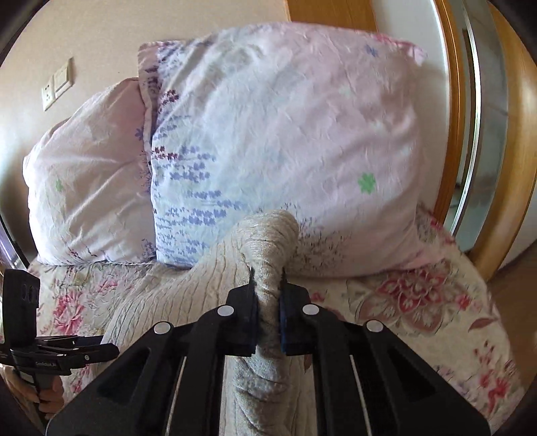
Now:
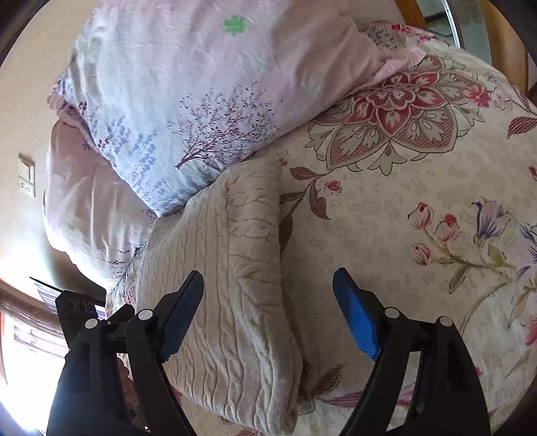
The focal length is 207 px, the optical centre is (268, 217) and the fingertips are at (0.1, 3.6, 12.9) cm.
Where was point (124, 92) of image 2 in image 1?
[236, 141]
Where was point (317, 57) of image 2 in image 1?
[391, 239]
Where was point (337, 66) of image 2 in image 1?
[396, 250]
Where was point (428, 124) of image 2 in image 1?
[427, 314]
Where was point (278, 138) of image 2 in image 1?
[325, 277]
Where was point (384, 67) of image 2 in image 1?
[415, 260]
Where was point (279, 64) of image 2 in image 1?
[371, 234]
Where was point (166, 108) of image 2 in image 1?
[268, 199]
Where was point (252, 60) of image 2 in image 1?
[360, 220]
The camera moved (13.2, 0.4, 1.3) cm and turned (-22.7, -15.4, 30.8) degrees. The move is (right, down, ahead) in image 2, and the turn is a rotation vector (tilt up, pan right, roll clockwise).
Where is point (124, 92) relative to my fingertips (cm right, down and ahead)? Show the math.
Same point in image 1: (236, 141)
Lens distortion: too large to triangulate
Depth by eye: about 17.4 cm
Right of the camera: about -17.9 cm
Down from the camera: about -15.6 cm
Offset = (right, down, depth) - fingertips = (-17.9, -15.6, 17.4) - (0.1, 3.6, 12.9) = (-18.0, -19.2, 4.5) cm
Between the fingers? no
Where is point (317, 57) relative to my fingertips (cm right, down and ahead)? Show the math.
Same point in image 1: (391, 239)
Lens distortion: too large to triangulate
Depth by eye: about 14.3 cm
Right of the camera: about 4.5 cm
Down from the camera: about -14.6 cm
Offset = (right, down, depth) - fingertips = (4.5, -14.6, 14.3) - (0.1, 3.6, 12.9) = (4.4, -18.2, 1.4) cm
Between the fingers? no
